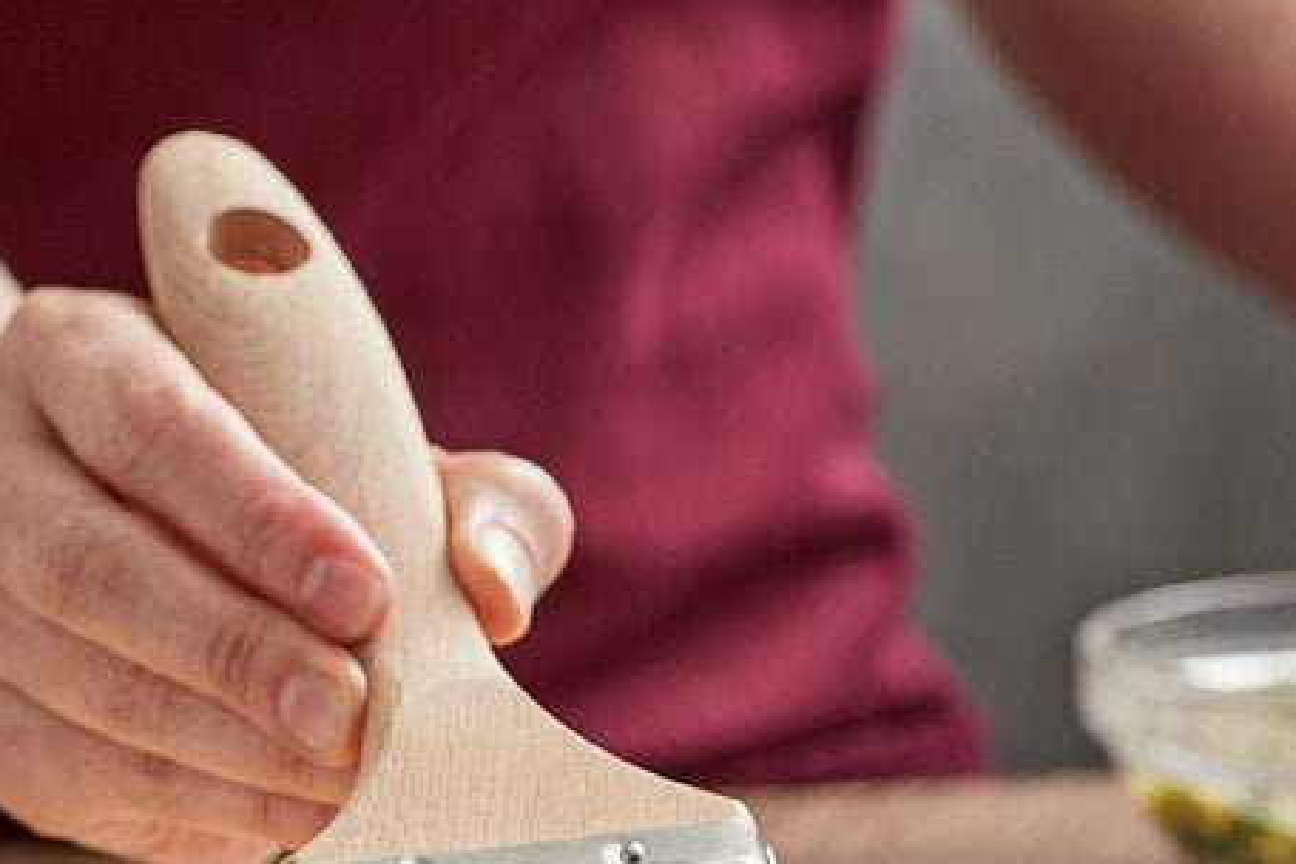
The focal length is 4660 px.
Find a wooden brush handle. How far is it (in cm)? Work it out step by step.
Pixel: (390, 484)
Edges: (180, 137), (532, 837)
Size in pixels = √((532 − 180)² + (837 − 137)²) = 784 px
True size ≈ 10.8 cm
Depth = focal length × true size / size in pixels = 4660 × 10.8 / 784 = 64.2 cm
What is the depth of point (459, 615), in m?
0.63
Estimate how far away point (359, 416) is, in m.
0.64
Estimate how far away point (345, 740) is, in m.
0.62
